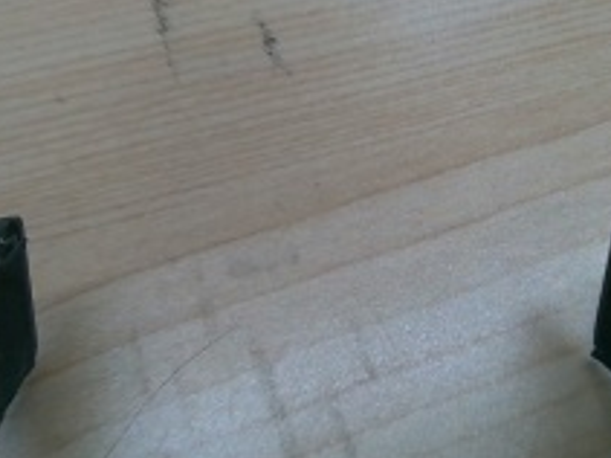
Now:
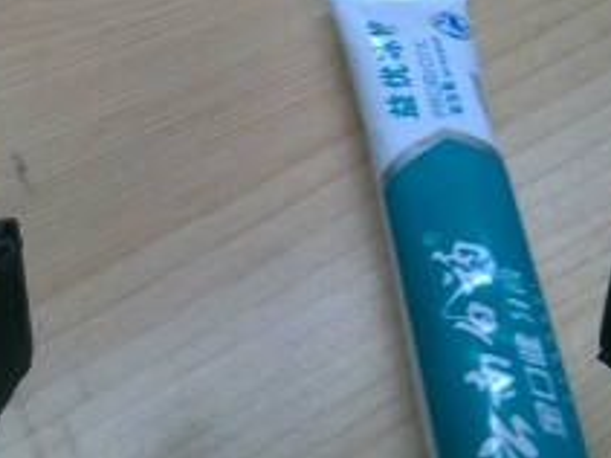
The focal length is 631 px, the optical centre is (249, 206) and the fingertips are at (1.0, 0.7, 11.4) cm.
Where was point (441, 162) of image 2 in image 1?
out of view
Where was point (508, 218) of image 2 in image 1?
out of view
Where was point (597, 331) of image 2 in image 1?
out of view
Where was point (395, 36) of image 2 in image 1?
out of view
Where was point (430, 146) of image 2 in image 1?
out of view
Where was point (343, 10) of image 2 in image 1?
out of view
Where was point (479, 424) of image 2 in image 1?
out of view
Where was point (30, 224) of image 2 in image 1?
[276, 114]
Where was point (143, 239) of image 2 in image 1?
[452, 159]
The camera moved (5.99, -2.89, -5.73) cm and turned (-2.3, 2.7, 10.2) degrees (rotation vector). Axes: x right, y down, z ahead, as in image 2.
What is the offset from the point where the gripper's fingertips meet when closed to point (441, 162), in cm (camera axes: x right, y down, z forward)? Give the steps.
Same point in image 1: out of view, so can't triangulate
Estimated depth ≈ 15.8 cm
Right of the camera = (x - centre x) × depth / focal length = (441 - 249) × 15.8 / 631 = 4.8 cm
Down from the camera = (y - centre y) × depth / focal length = (162 - 206) × 15.8 / 631 = -1.1 cm
Offset = (right, down, depth) - fingertips = (4.8, -1.1, 15.8) - (1.0, 0.7, 11.4) = (3.8, -1.8, 4.4) cm
Is that point where the fingertips would close? no
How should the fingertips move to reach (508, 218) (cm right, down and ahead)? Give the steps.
Same point in image 1: out of view, so can't triangulate
Estimated depth ≈ 15.0 cm
Right of the camera = (x - centre x) × depth / focal length = (508 - 249) × 15.0 / 631 = 6.2 cm
Down from the camera = (y - centre y) × depth / focal length = (218 - 206) × 15.0 / 631 = 0.3 cm
Offset = (right, down, depth) - fingertips = (6.2, 0.3, 15.0) - (1.0, 0.7, 11.4) = (5.2, -0.4, 3.6) cm
Is that point where the fingertips would close? no
